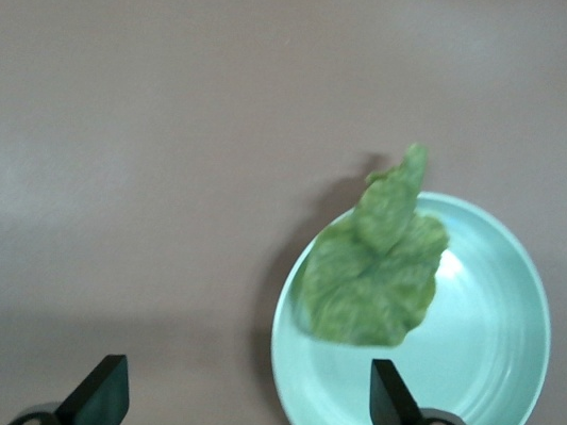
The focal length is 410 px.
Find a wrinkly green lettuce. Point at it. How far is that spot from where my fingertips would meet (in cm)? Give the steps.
Where the fingertips would meet: pixel (249, 378), depth ≈ 16.4 cm
Wrinkly green lettuce: pixel (365, 278), depth ≈ 28.2 cm
Forward = object depth - fingertip depth = 28.2 - 16.4 = 11.8 cm
Right of the fingertips ≈ 7.2 cm
Down from the fingertips ≈ -2.4 cm
Total distance = sqrt(forward^2 + right^2 + down^2) = sqrt(11.8^2 + 7.2^2 + (-2.4)^2) = 14.0 cm
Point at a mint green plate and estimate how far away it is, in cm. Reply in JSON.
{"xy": [471, 363], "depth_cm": 30.0}
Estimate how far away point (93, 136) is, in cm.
27.3
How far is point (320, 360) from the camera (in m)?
0.284
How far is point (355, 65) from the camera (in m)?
0.301
